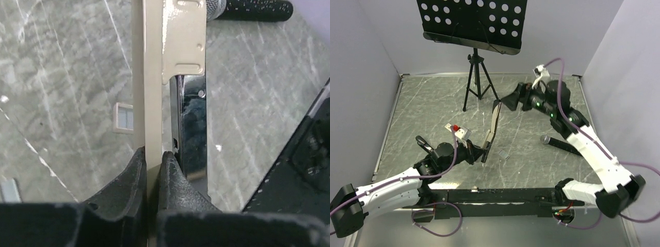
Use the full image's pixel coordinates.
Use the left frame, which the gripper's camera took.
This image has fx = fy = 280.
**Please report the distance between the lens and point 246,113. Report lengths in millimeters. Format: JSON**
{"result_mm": 406}

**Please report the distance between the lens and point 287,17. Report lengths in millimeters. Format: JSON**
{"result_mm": 522}

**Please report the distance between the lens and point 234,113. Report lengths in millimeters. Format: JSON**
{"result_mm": 394}

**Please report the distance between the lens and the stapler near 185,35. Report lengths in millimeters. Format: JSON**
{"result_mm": 121}

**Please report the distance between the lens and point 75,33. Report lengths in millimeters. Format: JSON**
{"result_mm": 328}

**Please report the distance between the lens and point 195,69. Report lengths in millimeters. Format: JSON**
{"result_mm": 125}

